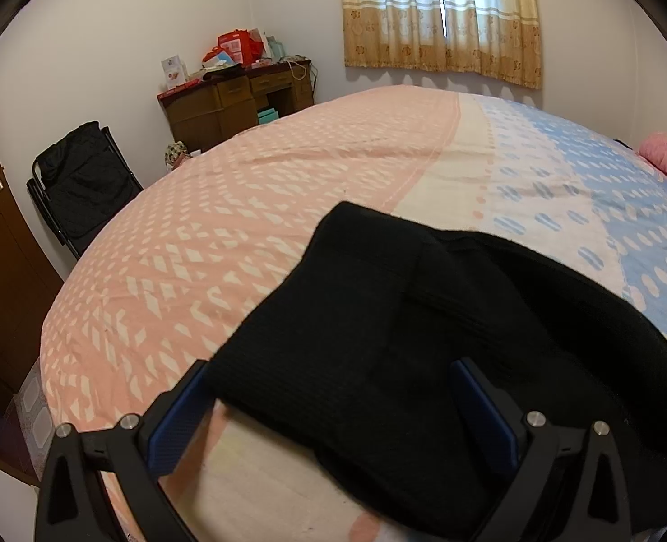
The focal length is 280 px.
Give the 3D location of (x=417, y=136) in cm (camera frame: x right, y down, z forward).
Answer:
(13.1, -21.0, 38.2)

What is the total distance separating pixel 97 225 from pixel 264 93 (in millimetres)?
1428

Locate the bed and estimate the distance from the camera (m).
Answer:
(258, 210), 0.220 m

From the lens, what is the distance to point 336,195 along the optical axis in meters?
0.236

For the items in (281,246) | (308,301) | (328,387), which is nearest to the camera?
(328,387)

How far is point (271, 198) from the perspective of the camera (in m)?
0.236

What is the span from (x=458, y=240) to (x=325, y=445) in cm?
12.3

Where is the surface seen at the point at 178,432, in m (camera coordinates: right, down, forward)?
(-0.050, 0.051, 0.068)

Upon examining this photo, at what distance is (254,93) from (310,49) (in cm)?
88.2

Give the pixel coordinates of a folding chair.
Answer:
(82, 183)

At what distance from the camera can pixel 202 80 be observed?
4.223 ft

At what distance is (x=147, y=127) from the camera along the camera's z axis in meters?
1.433

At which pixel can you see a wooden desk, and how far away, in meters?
[235,106], 1.461 meters

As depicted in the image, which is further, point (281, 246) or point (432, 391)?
point (281, 246)

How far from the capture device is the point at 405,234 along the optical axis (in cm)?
14.3

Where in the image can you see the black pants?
[384, 327]

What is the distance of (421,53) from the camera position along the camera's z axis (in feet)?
5.071

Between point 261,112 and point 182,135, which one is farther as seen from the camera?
point 261,112

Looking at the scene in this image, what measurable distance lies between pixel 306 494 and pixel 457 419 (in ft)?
0.207

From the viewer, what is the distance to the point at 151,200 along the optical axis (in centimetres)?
29.0

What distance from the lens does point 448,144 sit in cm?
35.9
